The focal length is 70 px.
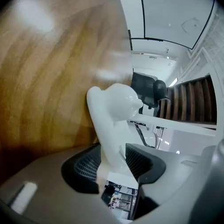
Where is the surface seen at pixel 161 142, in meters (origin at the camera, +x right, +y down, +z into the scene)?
(4.499, 2.769, 4.921)

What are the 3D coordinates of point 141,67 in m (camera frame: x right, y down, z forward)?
(1.447, -2.180, 2.783)

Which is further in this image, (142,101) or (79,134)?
(142,101)

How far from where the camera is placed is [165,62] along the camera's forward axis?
195.3cm

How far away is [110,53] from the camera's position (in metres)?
0.10

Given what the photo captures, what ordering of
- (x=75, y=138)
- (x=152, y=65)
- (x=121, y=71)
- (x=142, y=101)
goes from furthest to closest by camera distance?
(x=152, y=65), (x=142, y=101), (x=121, y=71), (x=75, y=138)

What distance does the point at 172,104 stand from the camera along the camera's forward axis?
1.82 m

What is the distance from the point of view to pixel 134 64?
2.73 metres

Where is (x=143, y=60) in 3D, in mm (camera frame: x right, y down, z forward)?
(1386, -2277, 2338)

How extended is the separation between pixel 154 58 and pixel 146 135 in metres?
3.03

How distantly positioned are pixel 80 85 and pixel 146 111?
67.21 inches

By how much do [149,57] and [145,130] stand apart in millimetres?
2920

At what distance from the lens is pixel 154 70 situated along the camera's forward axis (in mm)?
2651

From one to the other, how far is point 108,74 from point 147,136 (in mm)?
1296

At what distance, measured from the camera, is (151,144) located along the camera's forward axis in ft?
3.33

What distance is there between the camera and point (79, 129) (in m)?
0.07

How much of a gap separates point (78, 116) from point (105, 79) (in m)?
0.07

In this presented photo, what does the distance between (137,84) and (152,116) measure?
1.17m

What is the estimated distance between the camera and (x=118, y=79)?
0.534ft

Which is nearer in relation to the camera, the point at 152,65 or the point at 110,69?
the point at 110,69

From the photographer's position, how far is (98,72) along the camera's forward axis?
83 mm

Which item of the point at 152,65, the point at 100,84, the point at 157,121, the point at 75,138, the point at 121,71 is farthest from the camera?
the point at 152,65

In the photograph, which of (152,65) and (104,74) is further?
(152,65)
